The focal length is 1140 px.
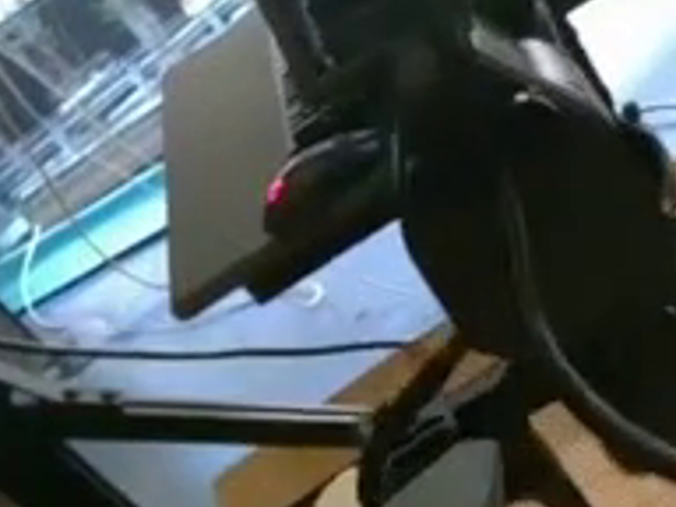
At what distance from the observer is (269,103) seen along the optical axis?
4.199 feet

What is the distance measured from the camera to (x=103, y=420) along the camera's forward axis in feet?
2.247

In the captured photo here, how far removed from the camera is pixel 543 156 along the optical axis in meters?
0.260

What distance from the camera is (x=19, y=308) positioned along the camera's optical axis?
3530 mm

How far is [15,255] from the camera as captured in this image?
378.9 cm

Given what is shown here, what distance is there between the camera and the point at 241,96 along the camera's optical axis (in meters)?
1.339

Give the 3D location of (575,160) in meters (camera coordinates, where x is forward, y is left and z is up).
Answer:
(0.260, -0.055, 0.022)

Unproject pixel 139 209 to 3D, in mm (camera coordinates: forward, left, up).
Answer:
(3602, 572, 128)

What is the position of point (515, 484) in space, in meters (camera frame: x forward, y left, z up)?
(0.379, -0.061, -0.078)

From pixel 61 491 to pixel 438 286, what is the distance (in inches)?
19.07

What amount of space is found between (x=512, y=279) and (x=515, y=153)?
0.099 feet

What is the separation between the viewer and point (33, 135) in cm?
372.3

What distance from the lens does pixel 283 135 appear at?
1.187m

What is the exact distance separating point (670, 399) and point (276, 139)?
3.017ft

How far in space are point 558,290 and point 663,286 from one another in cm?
2.9

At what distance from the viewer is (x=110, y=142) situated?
373.7 cm
